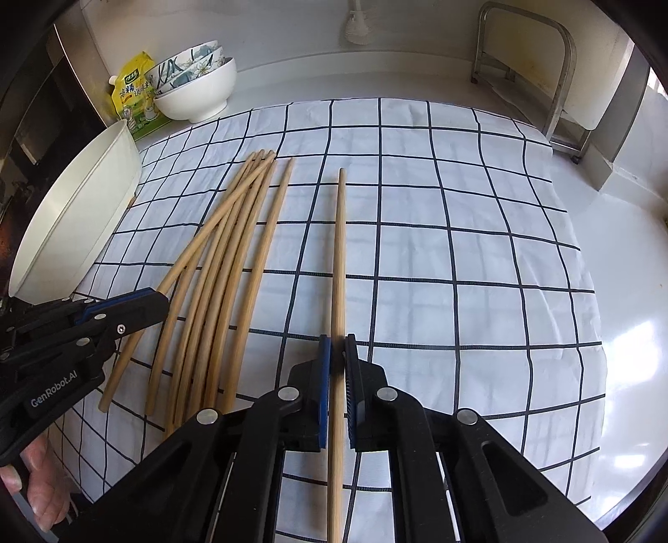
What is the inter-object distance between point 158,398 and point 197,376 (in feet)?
0.136

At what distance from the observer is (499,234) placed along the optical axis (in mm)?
150

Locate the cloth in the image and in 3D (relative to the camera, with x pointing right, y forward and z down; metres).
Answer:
(459, 251), at (0.079, 0.149, -0.021)

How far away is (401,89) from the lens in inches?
10.62

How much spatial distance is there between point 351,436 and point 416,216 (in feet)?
0.466

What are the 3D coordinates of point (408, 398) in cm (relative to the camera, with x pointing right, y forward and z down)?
(2.4, 7.5, 3.7)

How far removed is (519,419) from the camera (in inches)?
3.92

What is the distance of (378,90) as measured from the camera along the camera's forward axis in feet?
0.889

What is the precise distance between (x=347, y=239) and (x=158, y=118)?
1.552 ft

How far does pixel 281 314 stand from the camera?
0.145 metres

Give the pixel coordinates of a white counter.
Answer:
(626, 293)

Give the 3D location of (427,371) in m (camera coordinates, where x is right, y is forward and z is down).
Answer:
(0.047, 0.122, 0.044)

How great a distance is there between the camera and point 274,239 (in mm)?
169

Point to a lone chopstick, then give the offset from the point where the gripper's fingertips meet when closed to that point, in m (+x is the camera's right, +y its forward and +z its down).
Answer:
[339,259], offset (0.001, 0.021, -0.051)

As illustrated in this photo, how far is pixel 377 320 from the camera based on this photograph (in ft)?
0.452

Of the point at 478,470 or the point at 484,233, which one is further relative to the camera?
the point at 484,233

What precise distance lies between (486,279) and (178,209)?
258 millimetres

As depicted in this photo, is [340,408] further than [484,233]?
No

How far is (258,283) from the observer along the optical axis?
154 millimetres

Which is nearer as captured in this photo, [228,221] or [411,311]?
[411,311]
